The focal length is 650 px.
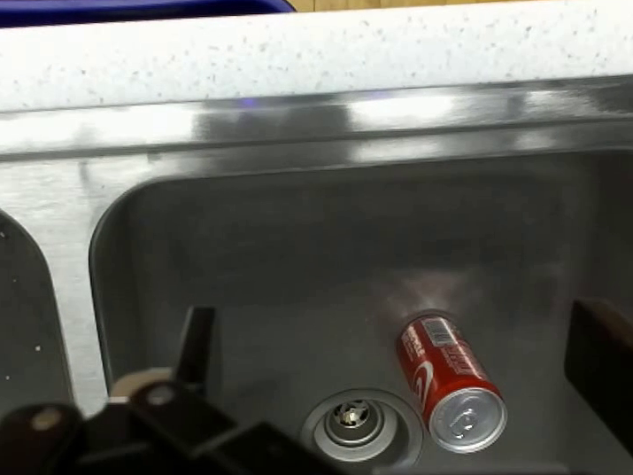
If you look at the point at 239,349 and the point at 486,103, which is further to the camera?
the point at 239,349

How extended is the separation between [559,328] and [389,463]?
0.201 m

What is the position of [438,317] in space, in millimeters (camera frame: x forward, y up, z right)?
(536, -66, 99)

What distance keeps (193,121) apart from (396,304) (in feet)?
0.859

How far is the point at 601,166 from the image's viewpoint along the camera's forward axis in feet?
1.528

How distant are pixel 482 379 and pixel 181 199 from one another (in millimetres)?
250

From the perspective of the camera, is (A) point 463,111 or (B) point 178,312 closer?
(A) point 463,111

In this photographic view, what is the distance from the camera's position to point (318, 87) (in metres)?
0.335

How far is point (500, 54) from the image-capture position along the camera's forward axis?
343mm

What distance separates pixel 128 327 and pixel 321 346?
16.9cm

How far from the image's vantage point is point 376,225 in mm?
501

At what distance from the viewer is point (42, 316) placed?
49.1 cm

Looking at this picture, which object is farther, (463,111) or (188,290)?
(188,290)

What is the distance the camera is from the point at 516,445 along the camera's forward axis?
0.586 m

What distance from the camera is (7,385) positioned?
20.16 inches

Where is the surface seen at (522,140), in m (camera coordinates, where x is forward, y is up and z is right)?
(0.364, 0.053, 0.112)

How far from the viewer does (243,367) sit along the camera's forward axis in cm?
52.9

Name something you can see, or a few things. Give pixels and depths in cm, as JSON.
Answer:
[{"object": "can", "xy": [447, 367], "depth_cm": 47.1}]
